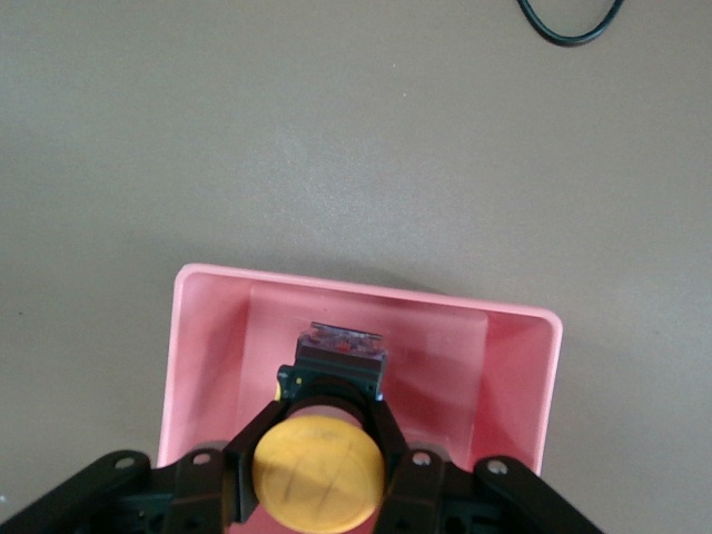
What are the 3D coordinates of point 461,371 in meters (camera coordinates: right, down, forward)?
(0.054, 0.054, 0.226)

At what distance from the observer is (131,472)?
0.104 meters

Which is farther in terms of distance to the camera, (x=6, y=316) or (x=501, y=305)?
(x=6, y=316)

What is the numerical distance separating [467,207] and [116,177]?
0.628ft

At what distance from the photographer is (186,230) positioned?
23.4cm

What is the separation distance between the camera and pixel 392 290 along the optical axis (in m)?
0.164

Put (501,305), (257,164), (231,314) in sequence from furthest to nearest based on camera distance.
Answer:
(257,164), (231,314), (501,305)

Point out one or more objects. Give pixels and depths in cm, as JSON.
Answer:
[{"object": "box", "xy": [213, 335], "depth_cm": 19.0}, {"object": "yellow cap", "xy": [319, 471], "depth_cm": 11.9}]

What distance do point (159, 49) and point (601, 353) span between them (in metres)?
0.287

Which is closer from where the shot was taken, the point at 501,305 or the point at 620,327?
the point at 501,305

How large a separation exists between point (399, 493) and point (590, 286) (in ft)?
0.571

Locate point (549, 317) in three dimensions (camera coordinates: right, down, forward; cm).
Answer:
(6.9, 1.8, 15.6)

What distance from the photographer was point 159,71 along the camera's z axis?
232 mm

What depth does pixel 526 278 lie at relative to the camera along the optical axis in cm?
22.6

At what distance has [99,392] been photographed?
238mm

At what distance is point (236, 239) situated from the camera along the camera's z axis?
23.2cm

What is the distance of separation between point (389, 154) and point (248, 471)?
0.166m

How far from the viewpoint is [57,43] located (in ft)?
0.768
